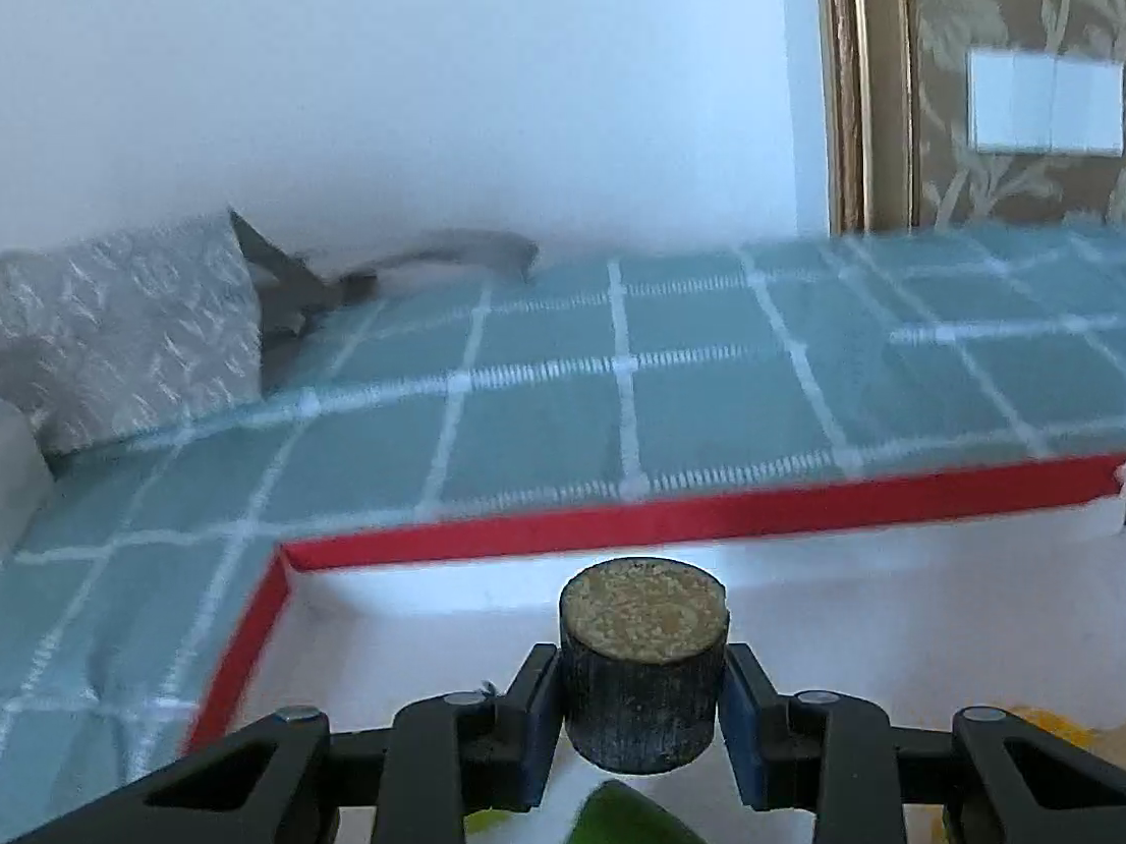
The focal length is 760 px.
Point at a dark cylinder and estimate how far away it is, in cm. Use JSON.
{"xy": [643, 677], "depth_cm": 12.9}
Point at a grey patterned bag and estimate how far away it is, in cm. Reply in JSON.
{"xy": [98, 331], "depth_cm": 37.8}
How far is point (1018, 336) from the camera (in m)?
0.395
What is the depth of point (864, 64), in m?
0.528
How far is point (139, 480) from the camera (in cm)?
36.8
